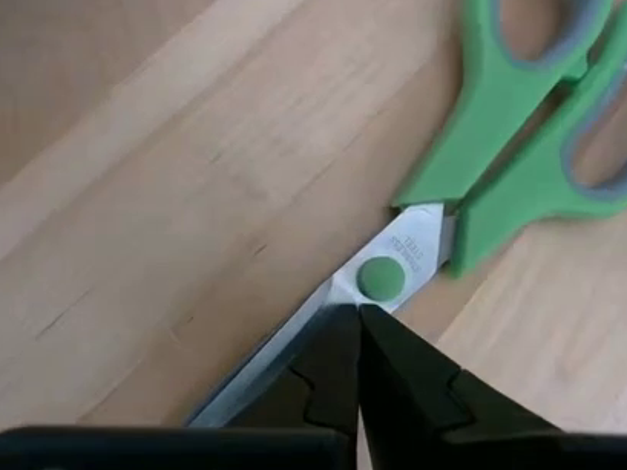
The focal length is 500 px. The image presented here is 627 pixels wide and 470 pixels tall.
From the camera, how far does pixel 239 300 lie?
9.0 centimetres

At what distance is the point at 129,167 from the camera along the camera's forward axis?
0.293 ft

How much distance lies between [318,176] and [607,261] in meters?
0.069

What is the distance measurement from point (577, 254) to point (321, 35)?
7.2 centimetres

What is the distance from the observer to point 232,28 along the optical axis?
0.095 m

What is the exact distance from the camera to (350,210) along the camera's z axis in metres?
0.096

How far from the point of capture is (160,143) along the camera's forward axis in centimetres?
9.1

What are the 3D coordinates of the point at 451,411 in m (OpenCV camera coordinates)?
(0.017, 0.022, 0.062)

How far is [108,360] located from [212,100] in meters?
0.051

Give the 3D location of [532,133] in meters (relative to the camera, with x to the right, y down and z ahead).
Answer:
(0.049, -0.022, 0.112)

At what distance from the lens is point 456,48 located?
0.353 feet

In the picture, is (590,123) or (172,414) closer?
(172,414)

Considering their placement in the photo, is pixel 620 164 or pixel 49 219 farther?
pixel 620 164

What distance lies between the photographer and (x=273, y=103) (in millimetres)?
95

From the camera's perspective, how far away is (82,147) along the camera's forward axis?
3.47 inches

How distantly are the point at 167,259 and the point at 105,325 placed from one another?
0.053ft

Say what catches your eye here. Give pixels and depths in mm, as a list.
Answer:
- green pivot screw [380,274]: 97 mm
